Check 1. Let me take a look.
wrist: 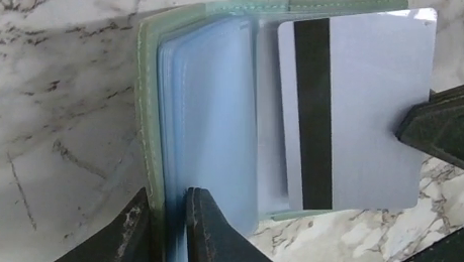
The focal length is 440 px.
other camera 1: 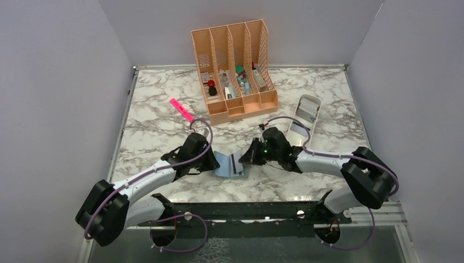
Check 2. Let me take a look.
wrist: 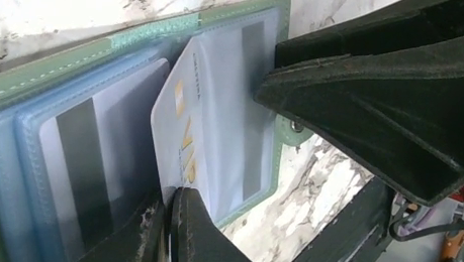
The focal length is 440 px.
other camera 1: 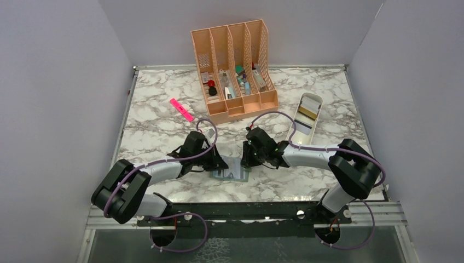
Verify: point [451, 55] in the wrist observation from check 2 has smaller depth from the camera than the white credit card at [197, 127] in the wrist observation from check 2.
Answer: Yes
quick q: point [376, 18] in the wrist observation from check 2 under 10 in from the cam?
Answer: Yes
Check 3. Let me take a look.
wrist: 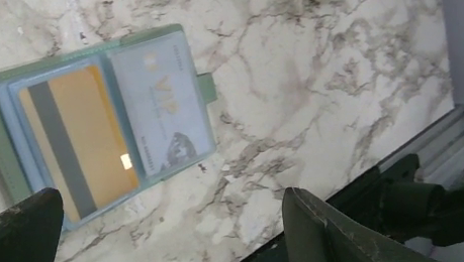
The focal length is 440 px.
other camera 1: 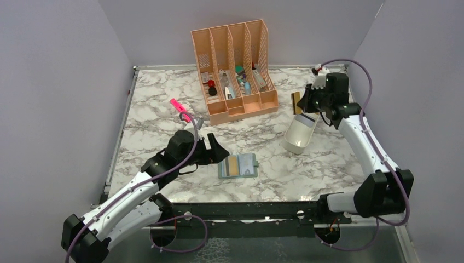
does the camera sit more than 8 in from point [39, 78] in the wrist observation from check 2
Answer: No
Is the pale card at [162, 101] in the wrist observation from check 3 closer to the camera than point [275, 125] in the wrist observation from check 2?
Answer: No
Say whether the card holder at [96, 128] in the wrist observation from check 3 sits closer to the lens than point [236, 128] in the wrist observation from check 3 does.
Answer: Yes
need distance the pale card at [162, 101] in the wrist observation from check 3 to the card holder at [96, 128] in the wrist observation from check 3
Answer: 2.1 in
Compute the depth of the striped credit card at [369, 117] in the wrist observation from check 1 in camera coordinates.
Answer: 6.9 in
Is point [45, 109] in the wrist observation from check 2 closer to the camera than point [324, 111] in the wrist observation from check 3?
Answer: Yes
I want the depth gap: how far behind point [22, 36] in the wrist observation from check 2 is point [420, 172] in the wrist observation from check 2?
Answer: 2.3 in
